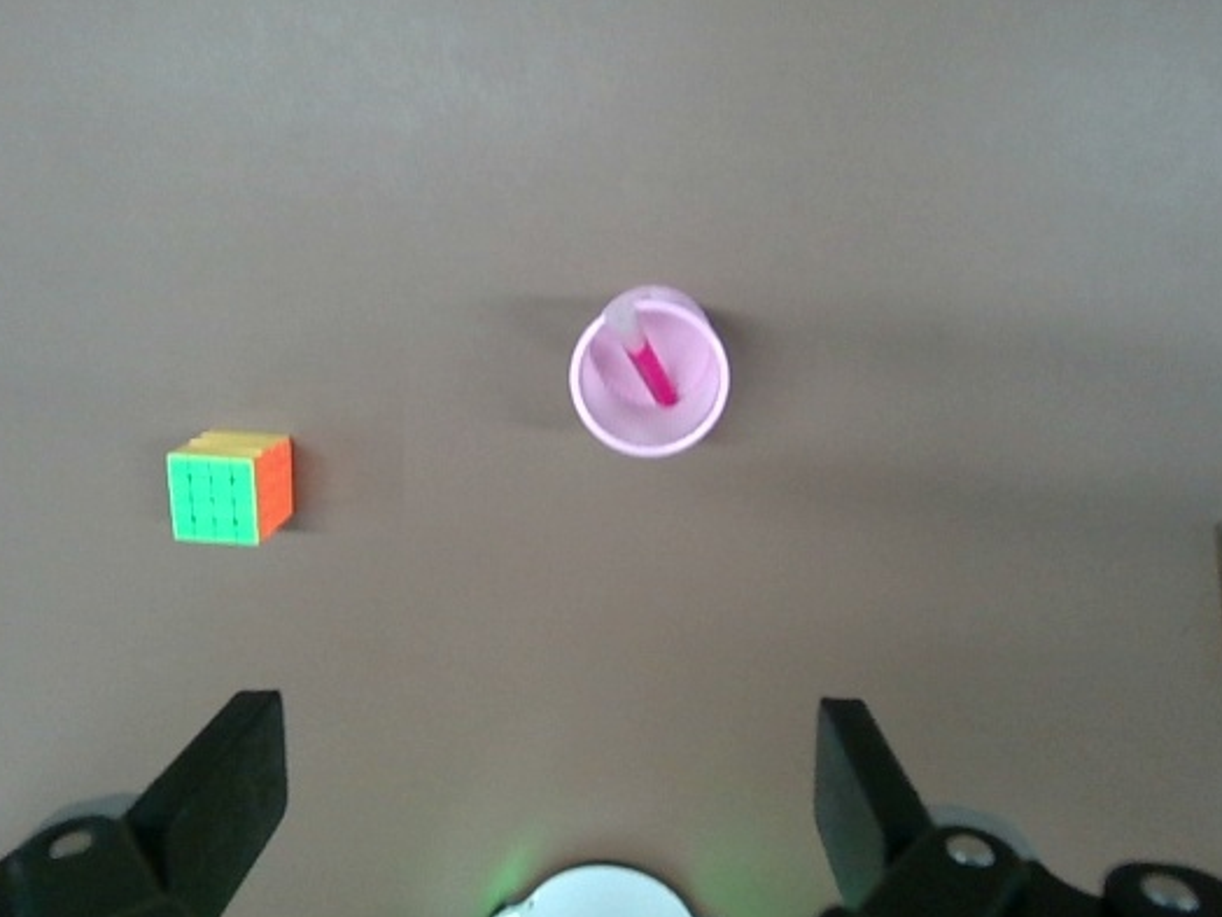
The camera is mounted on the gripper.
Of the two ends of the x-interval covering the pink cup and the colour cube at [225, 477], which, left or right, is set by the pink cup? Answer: Right
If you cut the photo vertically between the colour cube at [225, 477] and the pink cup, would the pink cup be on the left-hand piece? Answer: No
